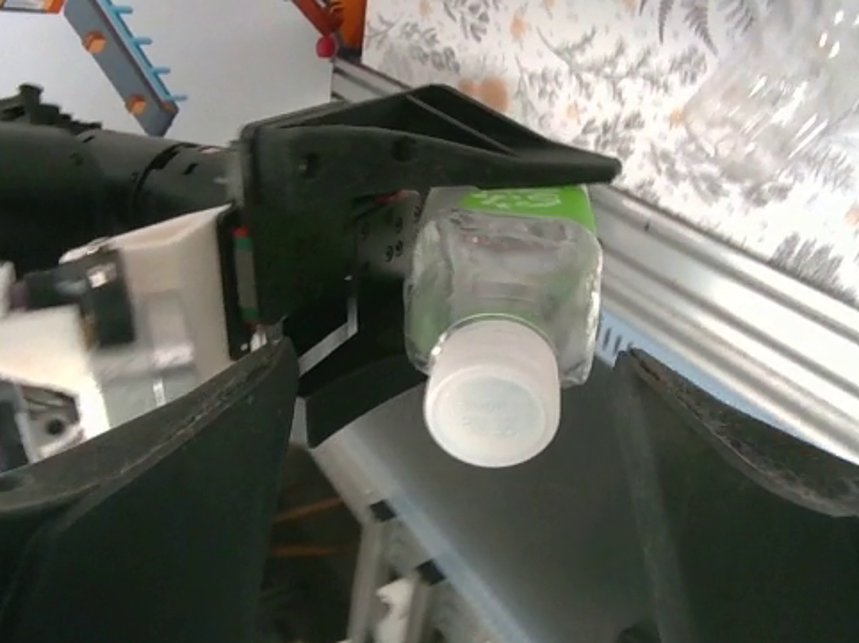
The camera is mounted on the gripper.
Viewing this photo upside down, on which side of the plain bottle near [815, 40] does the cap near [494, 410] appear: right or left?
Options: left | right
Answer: right
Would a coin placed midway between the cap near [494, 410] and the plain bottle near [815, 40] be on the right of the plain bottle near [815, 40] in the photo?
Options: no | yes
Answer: no
